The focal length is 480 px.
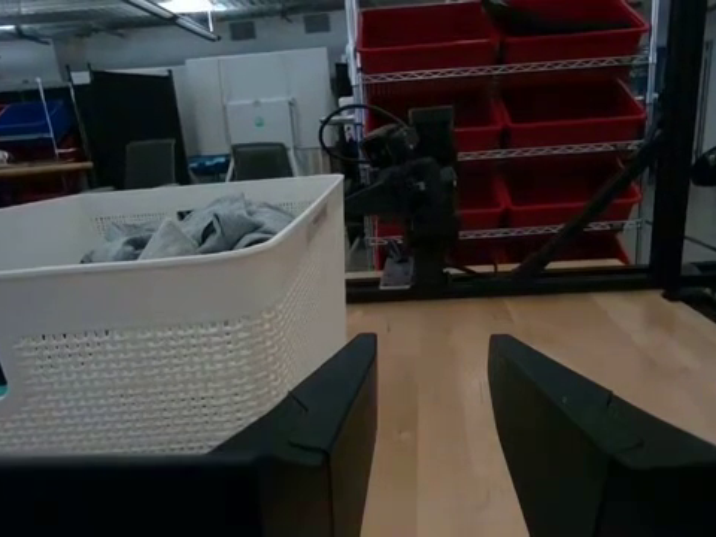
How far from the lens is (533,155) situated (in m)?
1.983

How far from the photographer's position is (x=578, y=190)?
6.753 ft

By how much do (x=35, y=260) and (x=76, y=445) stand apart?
0.346 meters

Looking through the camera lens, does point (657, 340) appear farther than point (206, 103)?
No

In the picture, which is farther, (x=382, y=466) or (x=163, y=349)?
(x=382, y=466)

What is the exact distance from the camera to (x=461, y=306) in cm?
71.5

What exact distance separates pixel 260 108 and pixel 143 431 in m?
4.503

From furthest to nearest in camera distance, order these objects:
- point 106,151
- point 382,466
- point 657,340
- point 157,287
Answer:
point 106,151 → point 657,340 → point 382,466 → point 157,287

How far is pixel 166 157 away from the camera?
2764 mm

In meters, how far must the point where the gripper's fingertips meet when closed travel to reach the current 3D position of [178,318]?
0.106

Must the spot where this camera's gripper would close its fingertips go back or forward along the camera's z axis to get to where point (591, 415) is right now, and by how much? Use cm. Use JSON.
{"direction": "back", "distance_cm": 4.3}

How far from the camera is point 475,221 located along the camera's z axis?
78.03 inches

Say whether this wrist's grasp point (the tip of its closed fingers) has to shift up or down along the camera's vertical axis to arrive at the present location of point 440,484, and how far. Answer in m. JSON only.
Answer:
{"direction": "down", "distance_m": 0.143}

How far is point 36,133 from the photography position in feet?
11.926

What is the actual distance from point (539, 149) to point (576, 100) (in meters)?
0.271

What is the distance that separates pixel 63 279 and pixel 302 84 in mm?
4514

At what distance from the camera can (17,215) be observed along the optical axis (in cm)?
46.6

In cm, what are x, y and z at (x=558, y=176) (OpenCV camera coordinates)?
(88.4, -40.4, 206.3)

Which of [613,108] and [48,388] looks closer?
[48,388]

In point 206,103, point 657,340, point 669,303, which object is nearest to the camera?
point 657,340

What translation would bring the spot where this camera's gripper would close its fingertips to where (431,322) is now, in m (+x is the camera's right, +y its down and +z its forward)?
(0.085, 0.056, 0.559)

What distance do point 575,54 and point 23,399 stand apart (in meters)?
2.024

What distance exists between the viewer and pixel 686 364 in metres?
0.484

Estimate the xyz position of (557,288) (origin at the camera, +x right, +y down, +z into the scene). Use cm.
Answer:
(31.1, 3.1, 73.0)

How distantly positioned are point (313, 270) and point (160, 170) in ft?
9.067

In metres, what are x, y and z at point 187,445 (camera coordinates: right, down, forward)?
(-0.067, 0.070, 0.195)

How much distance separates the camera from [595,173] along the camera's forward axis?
204.2 centimetres
